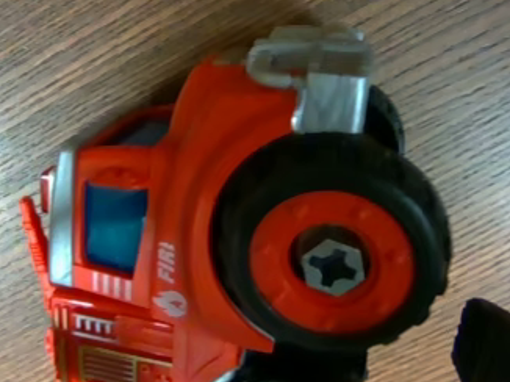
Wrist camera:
Find a red toy fire truck. Give the pixel, then the depth in centimetres.

[224, 241], 7.6 centimeters

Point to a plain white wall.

Not in view

